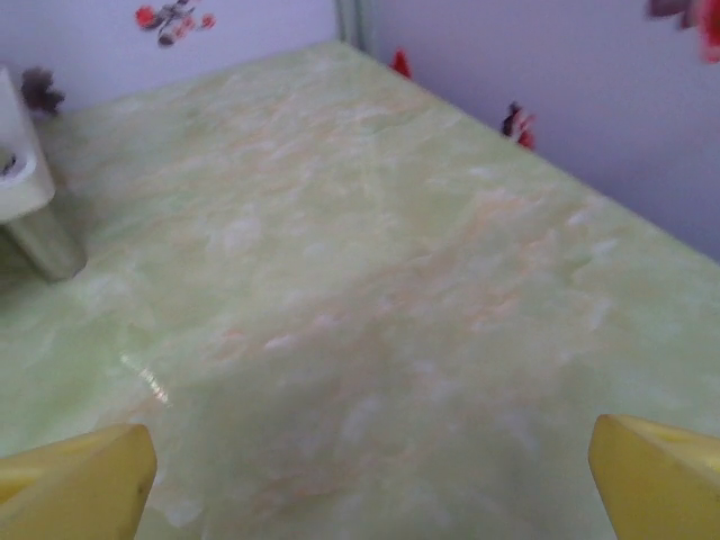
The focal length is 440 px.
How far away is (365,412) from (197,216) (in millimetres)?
174

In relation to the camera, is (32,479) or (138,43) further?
(138,43)

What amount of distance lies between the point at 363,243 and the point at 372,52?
1.078 feet

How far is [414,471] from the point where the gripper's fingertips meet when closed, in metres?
0.079

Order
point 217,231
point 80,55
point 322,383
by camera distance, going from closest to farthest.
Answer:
point 322,383, point 217,231, point 80,55

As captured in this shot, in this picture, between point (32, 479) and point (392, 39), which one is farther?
point (392, 39)

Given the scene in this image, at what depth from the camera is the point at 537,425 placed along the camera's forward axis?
16.8cm

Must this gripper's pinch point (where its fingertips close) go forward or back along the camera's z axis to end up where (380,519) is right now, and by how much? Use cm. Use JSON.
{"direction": "forward", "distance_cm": 5.7}

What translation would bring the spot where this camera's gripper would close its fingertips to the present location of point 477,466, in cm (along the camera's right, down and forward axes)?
(4.0, 3.5, 6.7)

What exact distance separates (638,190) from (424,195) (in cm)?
13.7

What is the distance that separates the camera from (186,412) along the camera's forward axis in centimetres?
18.4

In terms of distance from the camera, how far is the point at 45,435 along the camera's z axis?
0.593 feet

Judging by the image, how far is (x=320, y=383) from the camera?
0.620 ft

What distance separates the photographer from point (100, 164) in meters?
0.337

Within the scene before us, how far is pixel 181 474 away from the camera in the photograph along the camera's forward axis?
166mm

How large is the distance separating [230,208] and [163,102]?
7.92 inches

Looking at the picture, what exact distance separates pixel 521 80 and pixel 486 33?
0.050m

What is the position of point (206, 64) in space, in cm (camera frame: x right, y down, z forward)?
(-16.2, -21.4, 45.0)

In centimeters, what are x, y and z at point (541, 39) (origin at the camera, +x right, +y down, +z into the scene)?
(12.3, -15.9, 29.8)

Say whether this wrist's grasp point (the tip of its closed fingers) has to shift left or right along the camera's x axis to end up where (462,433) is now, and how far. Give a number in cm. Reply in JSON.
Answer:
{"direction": "right", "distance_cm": 3.7}

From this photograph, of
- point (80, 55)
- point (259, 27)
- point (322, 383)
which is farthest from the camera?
point (259, 27)

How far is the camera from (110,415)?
0.185m

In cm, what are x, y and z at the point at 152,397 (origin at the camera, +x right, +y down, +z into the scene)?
(-9.2, 5.5, 19.0)

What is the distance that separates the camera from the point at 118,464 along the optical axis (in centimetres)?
8.2

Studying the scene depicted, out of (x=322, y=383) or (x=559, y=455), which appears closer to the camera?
(x=559, y=455)

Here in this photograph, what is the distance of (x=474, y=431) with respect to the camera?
169mm

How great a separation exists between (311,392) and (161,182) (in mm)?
209
